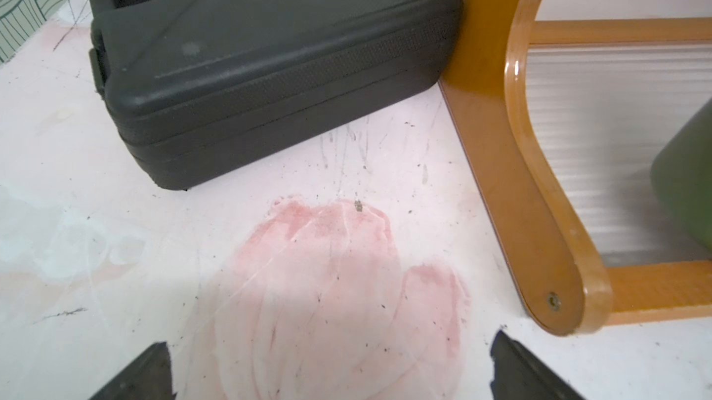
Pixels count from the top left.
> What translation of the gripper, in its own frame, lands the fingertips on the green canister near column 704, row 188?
Right by 0.149 meters / up by 0.023 meters / forward by 0.054 meters
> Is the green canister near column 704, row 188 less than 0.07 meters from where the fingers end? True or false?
False
